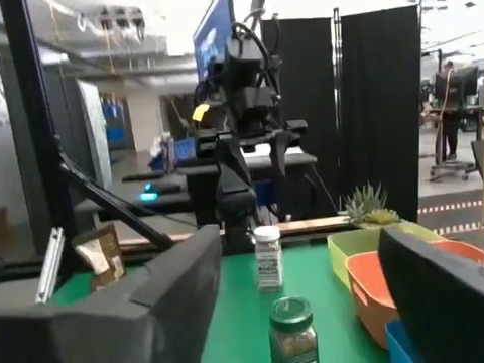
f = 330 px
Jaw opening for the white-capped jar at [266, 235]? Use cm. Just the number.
4.4
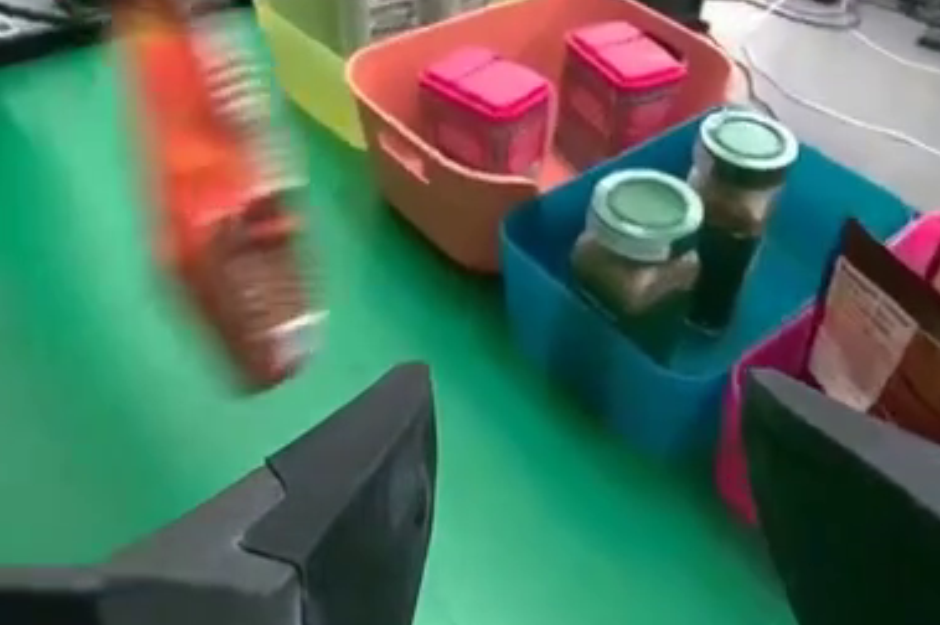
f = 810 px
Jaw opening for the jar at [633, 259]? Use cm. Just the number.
5.2
